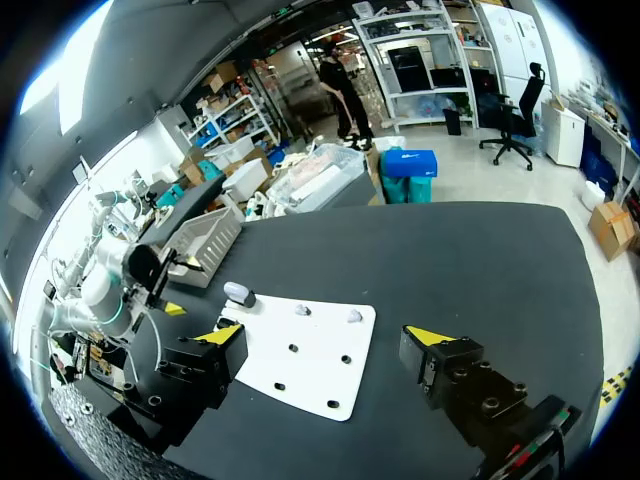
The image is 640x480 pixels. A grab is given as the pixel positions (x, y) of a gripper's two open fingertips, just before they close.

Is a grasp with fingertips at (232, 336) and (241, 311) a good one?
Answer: No

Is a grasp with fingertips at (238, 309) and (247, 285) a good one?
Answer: Yes

